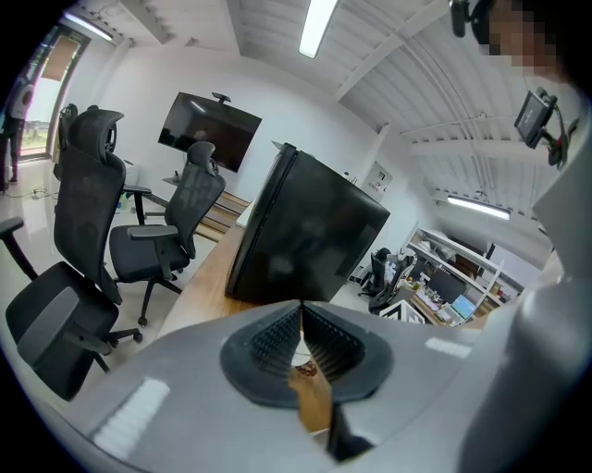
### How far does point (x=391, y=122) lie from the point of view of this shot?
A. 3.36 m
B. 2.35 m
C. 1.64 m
C.

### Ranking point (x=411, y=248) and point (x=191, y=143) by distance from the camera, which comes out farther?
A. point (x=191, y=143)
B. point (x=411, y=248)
B.

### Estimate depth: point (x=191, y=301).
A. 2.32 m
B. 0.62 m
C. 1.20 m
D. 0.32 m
D.

